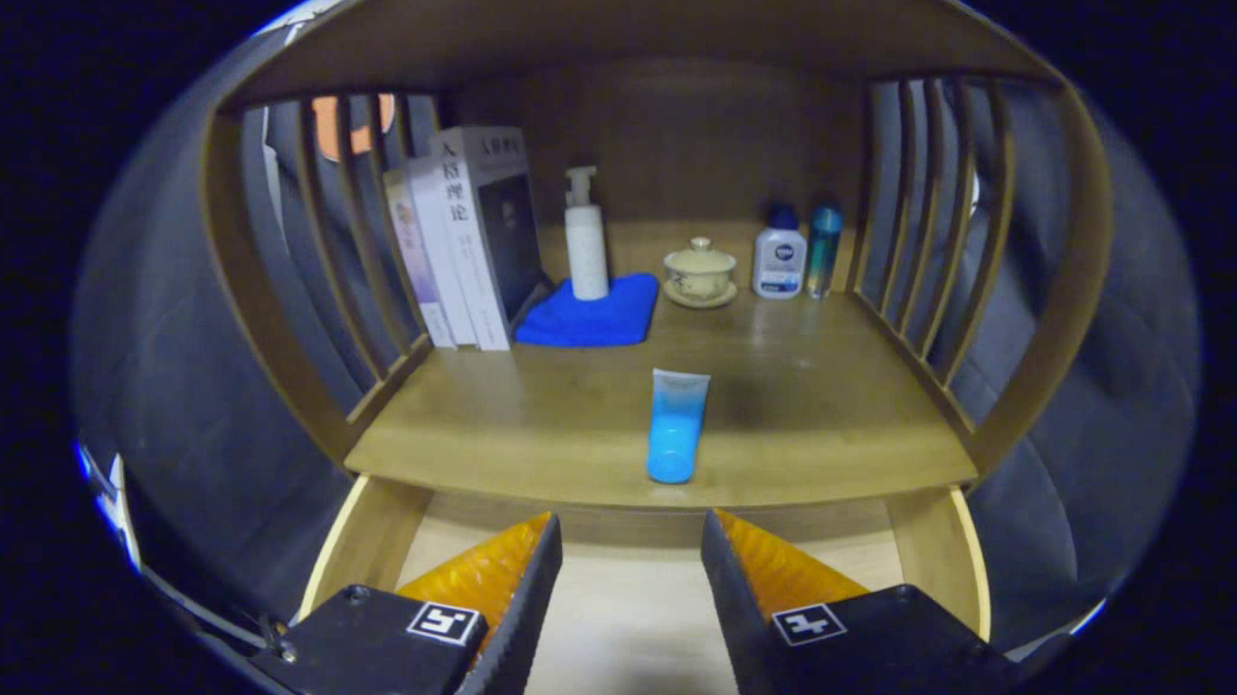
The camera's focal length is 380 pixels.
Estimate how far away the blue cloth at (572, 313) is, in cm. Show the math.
Actual span ≈ 14.0 cm
Edge pixels: (525, 316), (653, 308)
Apparent span = √((653 − 525)² + (316 − 308)²) = 128 px
Depth = focal length × actual span / apparent span = 380 × 14.0 / 128 = 41.6 cm
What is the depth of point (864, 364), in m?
0.327
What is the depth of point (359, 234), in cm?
25.9
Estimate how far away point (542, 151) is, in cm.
37.9
